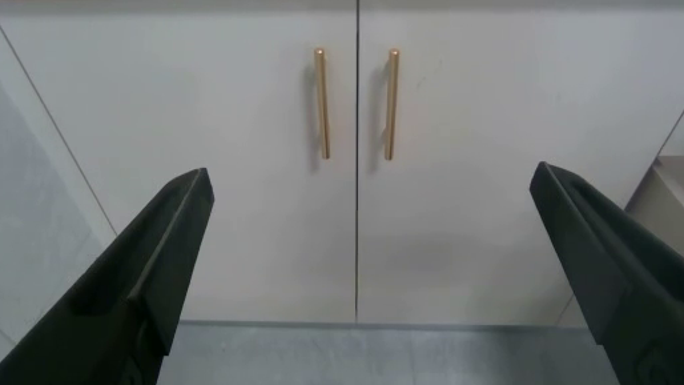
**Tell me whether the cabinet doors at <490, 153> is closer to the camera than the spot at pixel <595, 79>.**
no

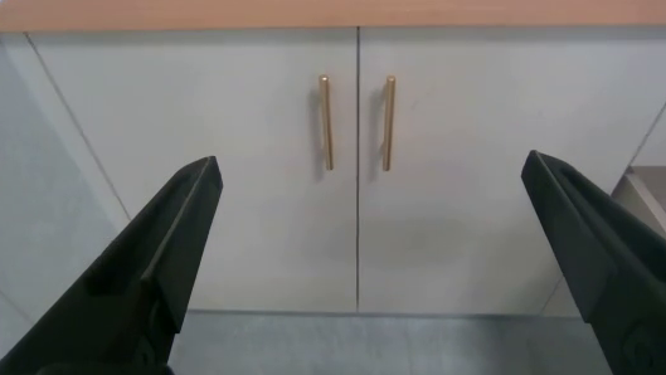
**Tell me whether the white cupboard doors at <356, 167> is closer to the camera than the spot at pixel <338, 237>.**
yes

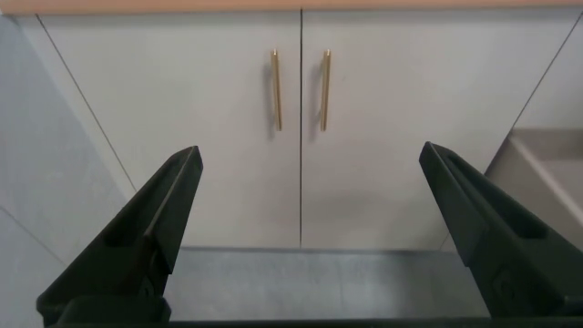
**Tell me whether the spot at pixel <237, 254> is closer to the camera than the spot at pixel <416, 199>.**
no

